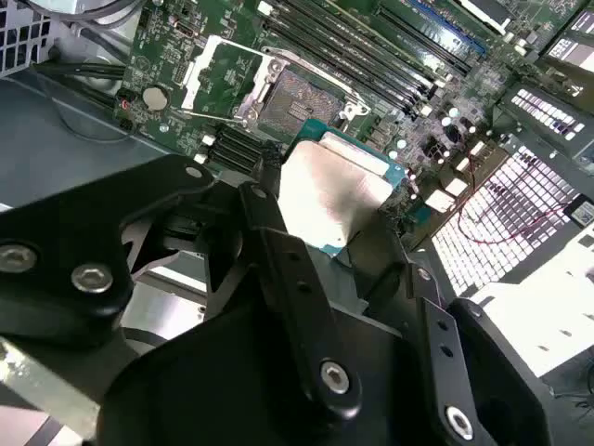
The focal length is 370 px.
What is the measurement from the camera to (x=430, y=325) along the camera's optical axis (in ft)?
0.291

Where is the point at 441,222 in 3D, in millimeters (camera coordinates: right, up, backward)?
(136, -1, -344)

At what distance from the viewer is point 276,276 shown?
7.7cm

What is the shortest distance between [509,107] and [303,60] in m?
0.170

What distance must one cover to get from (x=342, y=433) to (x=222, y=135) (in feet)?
0.983

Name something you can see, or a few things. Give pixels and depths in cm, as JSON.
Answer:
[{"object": "cover", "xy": [196, 83], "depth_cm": 26.2}, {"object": "cpu", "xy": [339, 190], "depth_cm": 14.4}]

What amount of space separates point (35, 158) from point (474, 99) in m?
0.342

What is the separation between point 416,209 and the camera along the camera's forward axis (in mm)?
371

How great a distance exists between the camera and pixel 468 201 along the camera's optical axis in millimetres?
325

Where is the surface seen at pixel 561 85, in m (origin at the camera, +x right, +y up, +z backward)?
(0.167, 0.085, -0.229)

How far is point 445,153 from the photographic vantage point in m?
0.326

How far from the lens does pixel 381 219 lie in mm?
146

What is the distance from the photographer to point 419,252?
34.7 centimetres

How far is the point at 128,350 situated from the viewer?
6.4 centimetres

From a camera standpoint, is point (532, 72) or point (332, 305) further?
point (532, 72)

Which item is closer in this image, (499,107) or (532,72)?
(532,72)

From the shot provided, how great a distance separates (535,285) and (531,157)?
0.349 feet
